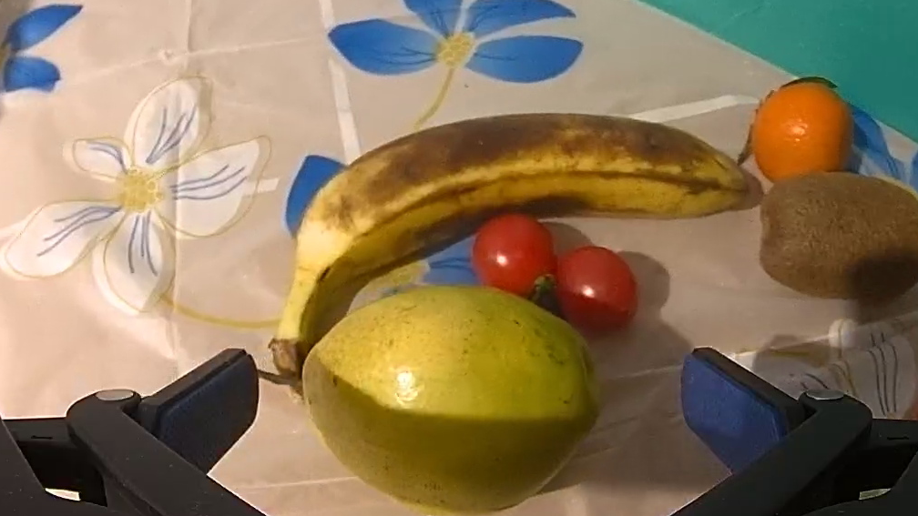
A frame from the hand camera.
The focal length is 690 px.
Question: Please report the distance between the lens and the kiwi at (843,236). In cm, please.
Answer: around 19.7 cm

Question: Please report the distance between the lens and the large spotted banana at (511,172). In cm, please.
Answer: around 21.7 cm

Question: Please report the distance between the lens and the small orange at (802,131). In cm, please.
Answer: around 22.4 cm

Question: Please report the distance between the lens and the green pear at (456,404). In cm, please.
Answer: around 14.0 cm

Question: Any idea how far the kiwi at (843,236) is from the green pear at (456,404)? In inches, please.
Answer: around 5.5 in

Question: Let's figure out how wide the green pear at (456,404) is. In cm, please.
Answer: around 6.1 cm

